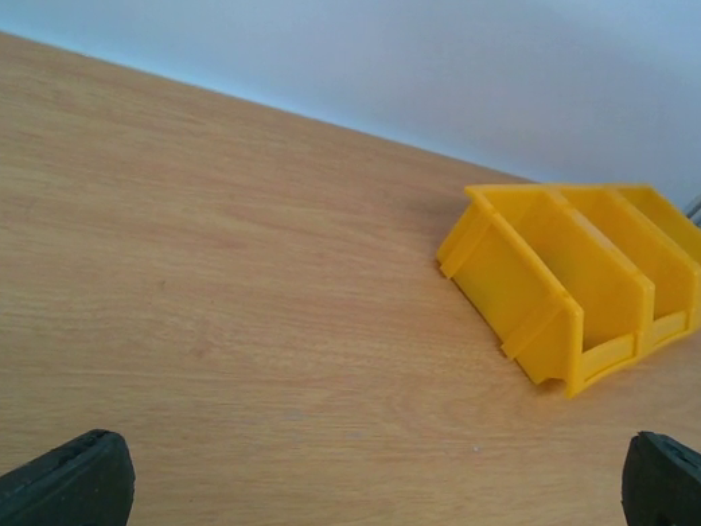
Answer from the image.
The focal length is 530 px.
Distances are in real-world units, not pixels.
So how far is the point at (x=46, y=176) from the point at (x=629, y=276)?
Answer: Close to 17.9 inches.
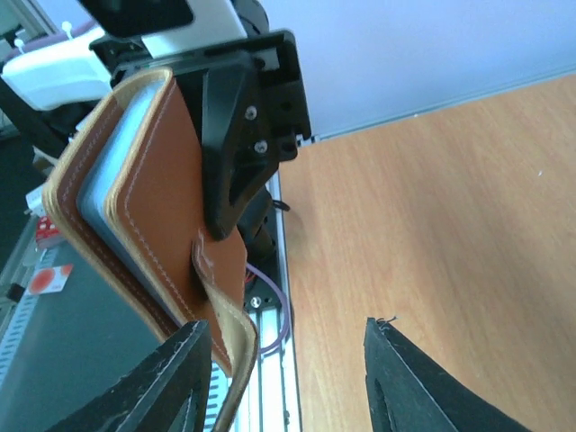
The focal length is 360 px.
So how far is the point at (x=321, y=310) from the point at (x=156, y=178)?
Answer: Close to 16.2 inches.
